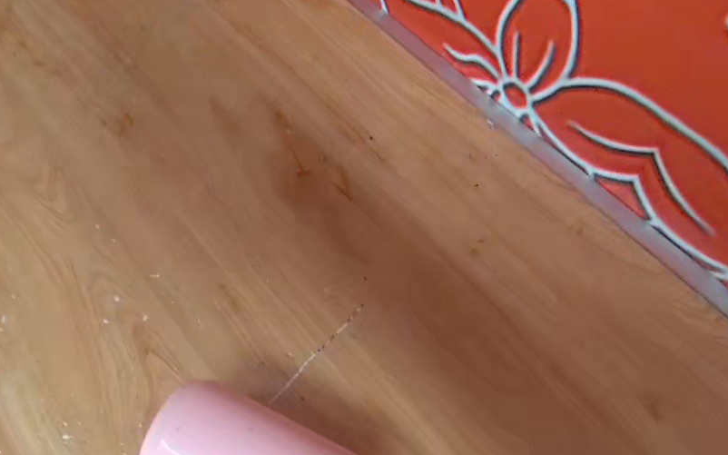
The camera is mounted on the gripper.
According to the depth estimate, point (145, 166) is 48.9 cm from the camera.
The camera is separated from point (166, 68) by 55.4 cm.
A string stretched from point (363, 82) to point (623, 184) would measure 22.5 cm.
